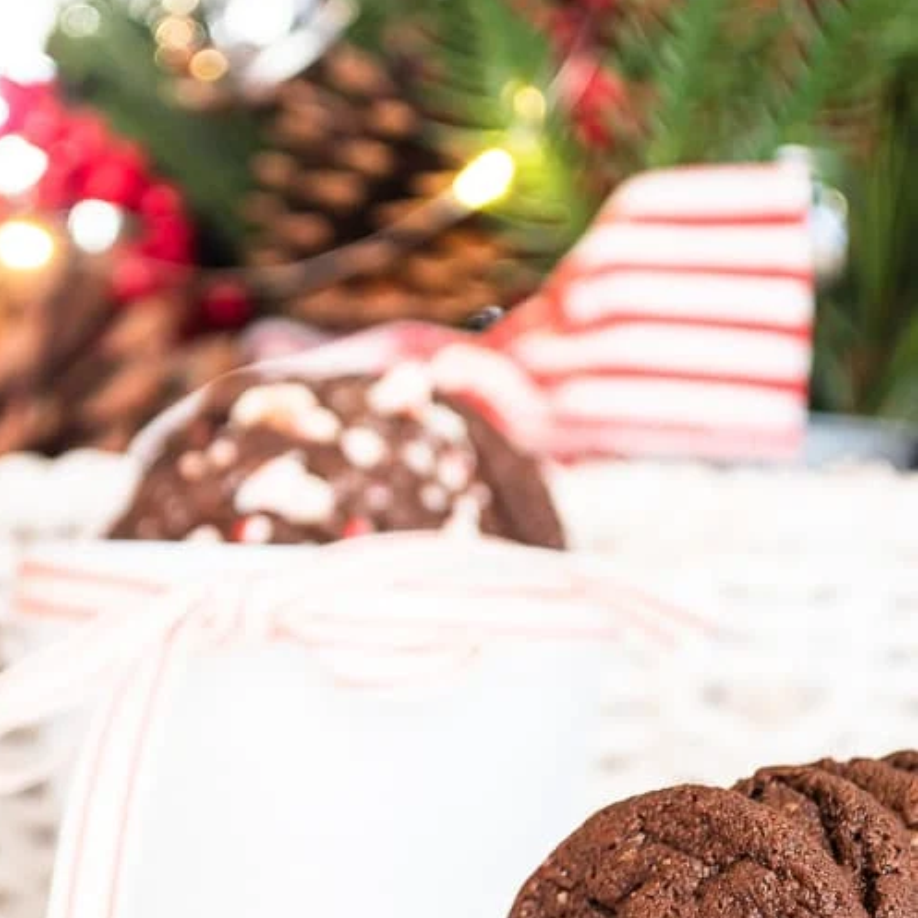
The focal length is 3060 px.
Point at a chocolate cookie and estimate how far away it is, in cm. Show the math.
Position in the image: (337, 468)
Opposite edges: (144, 471), (536, 468)
Size in the image = √((536 - 144)² + (471 - 468)²) = 392 px
Actual size ≈ 7.0 cm
Distance = focal length · actual size / size in the image = 3060 · 7.0 / 392 = 54.6 cm
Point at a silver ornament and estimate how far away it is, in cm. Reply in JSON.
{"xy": [272, 8], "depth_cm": 75.7}
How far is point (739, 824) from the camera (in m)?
0.455
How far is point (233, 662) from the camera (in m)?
0.535
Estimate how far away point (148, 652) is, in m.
0.521
